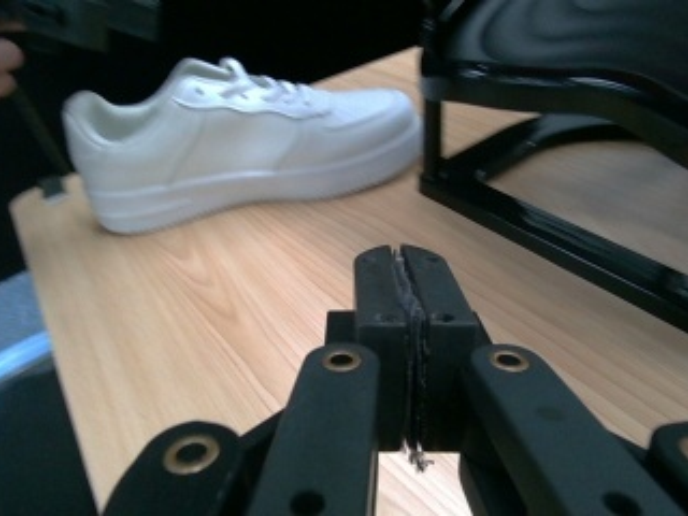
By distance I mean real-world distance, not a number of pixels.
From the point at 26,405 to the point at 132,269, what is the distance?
0.13 m

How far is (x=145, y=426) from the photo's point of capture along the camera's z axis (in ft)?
0.79

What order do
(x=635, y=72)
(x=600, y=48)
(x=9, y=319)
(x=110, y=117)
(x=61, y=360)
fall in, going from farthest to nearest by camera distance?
(x=9, y=319) > (x=110, y=117) > (x=61, y=360) > (x=600, y=48) > (x=635, y=72)

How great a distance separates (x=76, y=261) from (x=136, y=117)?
11.9cm

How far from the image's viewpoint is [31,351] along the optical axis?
1271 mm

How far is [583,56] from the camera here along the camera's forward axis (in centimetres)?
24.9

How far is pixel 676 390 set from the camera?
21.7 centimetres

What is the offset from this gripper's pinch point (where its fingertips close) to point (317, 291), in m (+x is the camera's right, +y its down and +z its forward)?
(-0.029, 0.015, 0.189)

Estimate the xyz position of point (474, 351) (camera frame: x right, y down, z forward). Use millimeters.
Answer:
(21, 15, 74)

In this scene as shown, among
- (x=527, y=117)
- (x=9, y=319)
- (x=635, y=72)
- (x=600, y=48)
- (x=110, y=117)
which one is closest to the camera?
(x=635, y=72)

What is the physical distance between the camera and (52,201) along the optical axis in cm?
43.8

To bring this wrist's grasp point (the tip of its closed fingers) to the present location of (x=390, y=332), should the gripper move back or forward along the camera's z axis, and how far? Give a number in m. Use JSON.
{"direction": "back", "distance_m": 0.035}

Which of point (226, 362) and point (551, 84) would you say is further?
point (226, 362)

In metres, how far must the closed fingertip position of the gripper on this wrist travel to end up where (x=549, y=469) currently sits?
0.07

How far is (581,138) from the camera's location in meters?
0.40

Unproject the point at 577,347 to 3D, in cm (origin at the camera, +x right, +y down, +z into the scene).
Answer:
(12.3, 4.7, 24.2)

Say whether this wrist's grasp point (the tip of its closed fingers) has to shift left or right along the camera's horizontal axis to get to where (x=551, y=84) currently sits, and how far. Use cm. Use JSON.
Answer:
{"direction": "right", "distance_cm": 9.6}

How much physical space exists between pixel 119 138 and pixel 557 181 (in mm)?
332

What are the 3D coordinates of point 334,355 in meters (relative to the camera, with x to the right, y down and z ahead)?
(-0.001, 0.015, 0.072)

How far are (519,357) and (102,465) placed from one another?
229mm

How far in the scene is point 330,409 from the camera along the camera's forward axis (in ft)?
0.20

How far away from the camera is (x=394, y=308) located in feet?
0.27

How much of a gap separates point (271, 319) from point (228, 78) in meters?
0.19

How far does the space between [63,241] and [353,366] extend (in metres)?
0.39

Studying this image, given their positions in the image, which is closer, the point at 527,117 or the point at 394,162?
the point at 394,162

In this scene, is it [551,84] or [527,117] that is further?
[527,117]

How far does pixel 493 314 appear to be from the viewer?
266 mm
